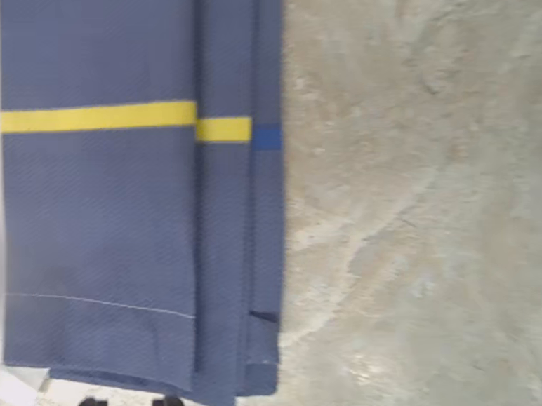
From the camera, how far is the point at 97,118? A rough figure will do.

I'd say 0.19 m.

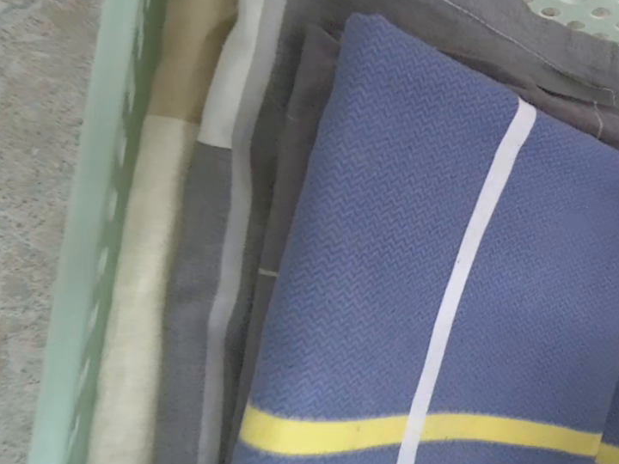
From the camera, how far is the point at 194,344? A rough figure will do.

I'd say 0.19 m.

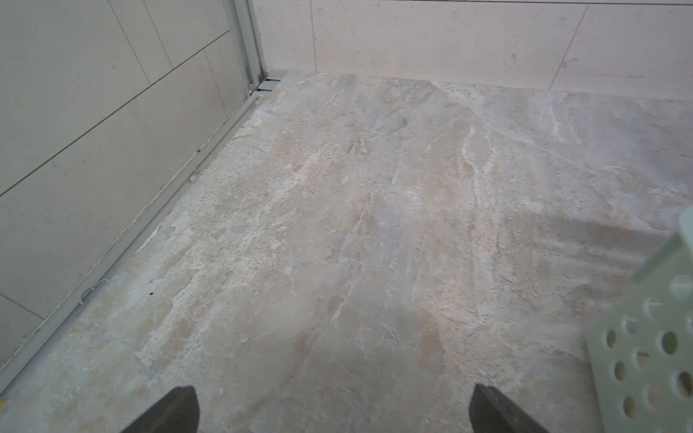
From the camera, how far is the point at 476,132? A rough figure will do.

I'd say 0.28 m.

